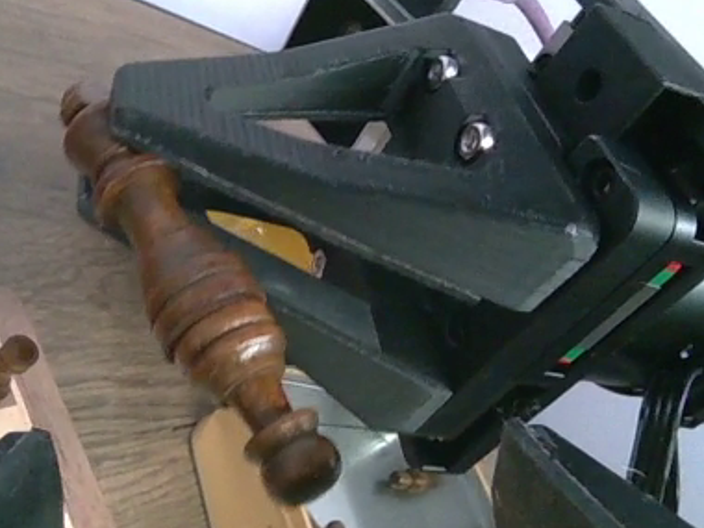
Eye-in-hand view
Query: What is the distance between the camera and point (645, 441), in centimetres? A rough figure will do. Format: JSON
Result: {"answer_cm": 16}
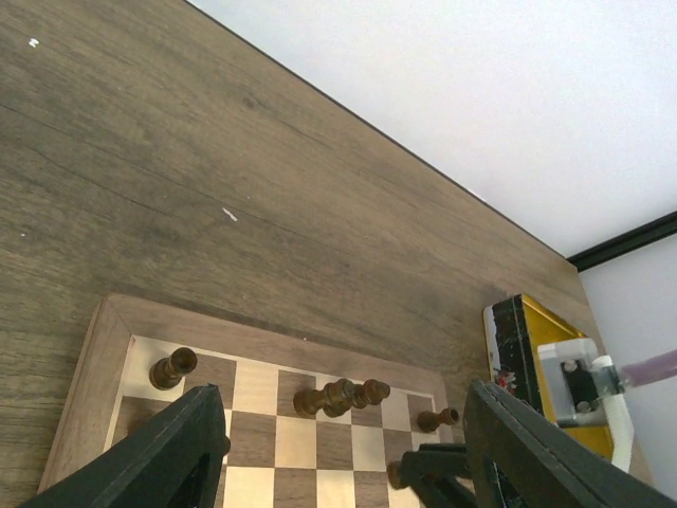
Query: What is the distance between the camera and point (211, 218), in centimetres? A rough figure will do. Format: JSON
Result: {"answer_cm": 33}
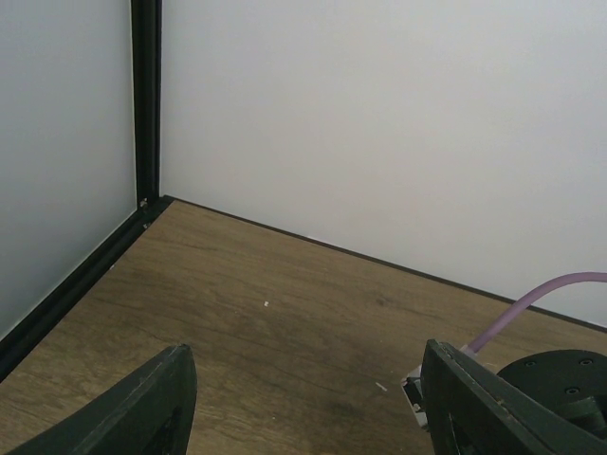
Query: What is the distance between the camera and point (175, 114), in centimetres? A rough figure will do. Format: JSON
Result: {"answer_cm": 59}
